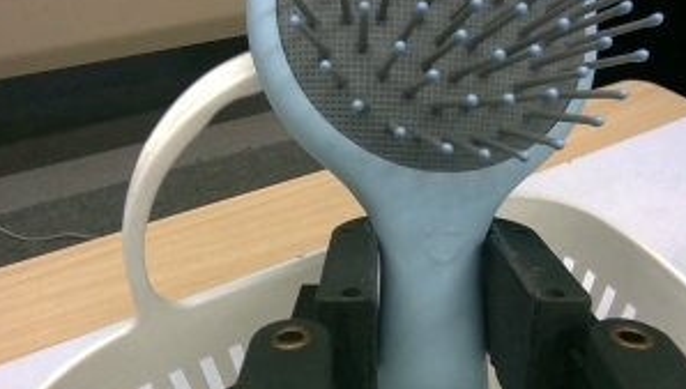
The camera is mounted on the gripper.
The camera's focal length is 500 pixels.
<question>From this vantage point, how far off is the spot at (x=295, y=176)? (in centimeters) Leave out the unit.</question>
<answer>151.8</answer>
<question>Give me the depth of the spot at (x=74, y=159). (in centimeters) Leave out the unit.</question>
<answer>161.1</answer>
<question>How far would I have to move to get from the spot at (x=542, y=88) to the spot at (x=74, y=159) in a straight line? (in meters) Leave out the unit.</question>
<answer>1.748</answer>
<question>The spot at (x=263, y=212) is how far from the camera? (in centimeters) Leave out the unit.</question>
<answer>35.1</answer>
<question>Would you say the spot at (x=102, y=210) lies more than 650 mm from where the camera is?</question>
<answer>yes</answer>
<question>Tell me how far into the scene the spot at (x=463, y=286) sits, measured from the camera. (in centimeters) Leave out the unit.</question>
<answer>9.3</answer>
